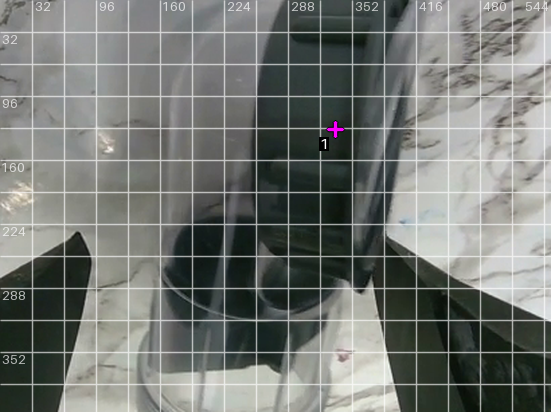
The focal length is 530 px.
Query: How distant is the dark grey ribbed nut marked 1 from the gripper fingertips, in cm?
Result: 6.9
